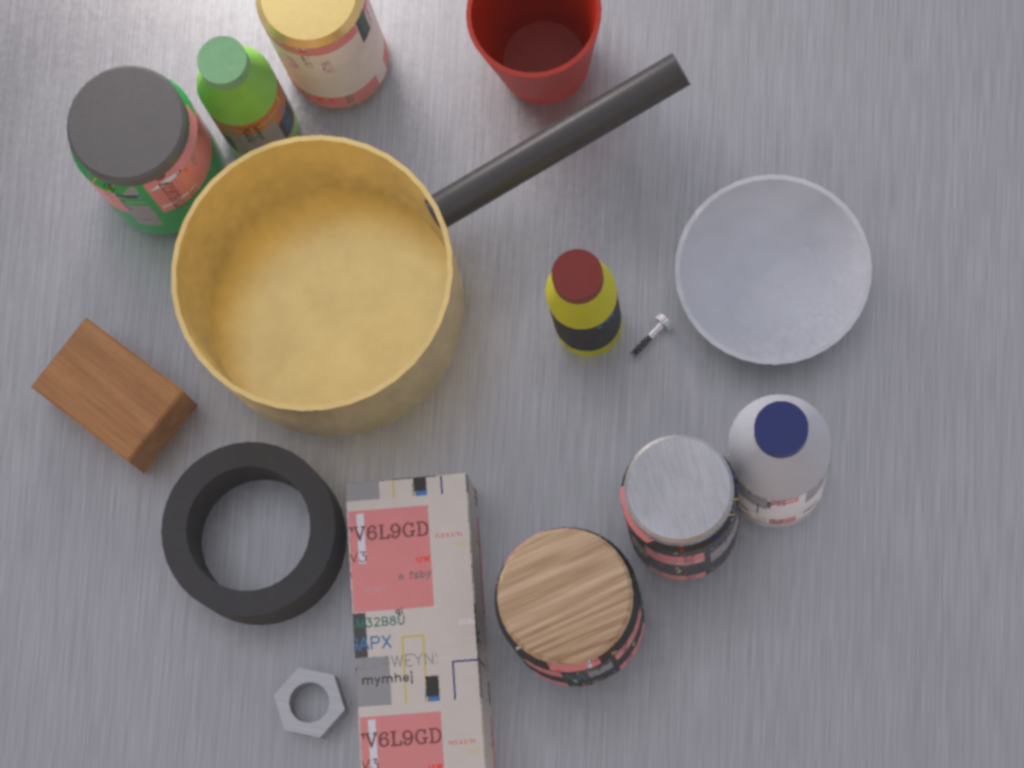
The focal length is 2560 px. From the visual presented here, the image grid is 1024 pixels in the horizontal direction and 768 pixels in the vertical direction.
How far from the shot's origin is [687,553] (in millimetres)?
1451

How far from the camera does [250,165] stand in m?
1.556

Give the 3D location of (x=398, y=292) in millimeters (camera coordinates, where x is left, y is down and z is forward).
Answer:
(72, -58, 1613)

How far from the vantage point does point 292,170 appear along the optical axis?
159.0 centimetres

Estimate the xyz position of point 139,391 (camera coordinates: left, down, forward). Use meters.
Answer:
(0.229, 0.005, 1.571)

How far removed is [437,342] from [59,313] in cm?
26.6

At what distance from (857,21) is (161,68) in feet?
1.477

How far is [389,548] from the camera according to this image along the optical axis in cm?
151.8

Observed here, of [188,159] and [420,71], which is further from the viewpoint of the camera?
[420,71]

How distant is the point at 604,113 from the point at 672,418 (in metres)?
0.202

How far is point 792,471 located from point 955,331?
0.206 m

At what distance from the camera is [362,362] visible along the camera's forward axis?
160.6cm

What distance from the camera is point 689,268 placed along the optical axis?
158.1 centimetres

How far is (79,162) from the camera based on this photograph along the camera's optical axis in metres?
1.550

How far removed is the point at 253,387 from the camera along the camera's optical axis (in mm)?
1608
